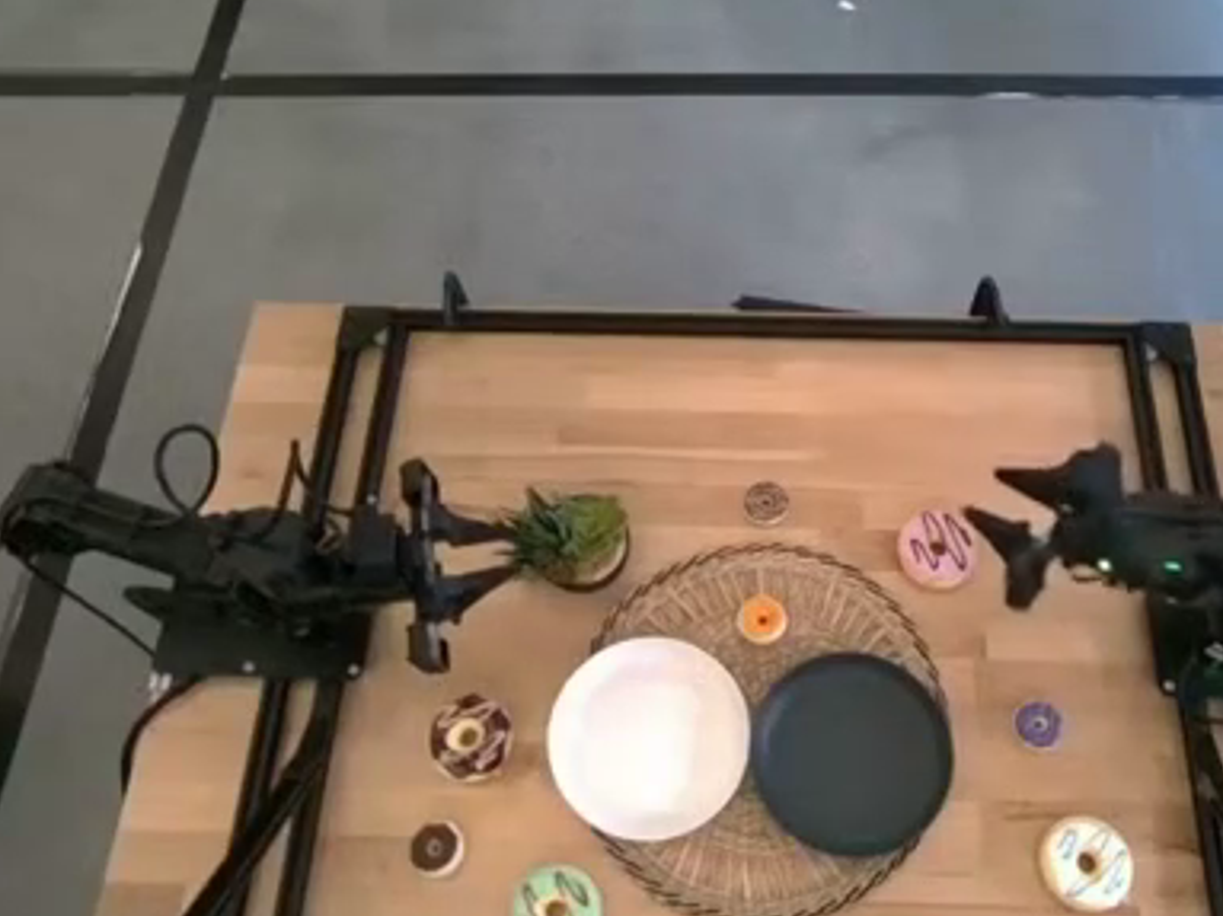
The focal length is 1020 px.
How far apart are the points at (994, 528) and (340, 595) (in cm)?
56.6
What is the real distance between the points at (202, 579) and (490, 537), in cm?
23.9
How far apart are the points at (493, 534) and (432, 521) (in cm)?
5.2
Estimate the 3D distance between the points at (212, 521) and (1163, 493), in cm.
78.7
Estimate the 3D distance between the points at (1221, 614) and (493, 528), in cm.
65.7
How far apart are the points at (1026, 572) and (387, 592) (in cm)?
52.8
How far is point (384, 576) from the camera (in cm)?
81.3
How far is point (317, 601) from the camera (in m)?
0.854
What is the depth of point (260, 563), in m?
0.776
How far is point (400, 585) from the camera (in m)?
0.842
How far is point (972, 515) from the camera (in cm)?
92.6
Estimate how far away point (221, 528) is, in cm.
79.3
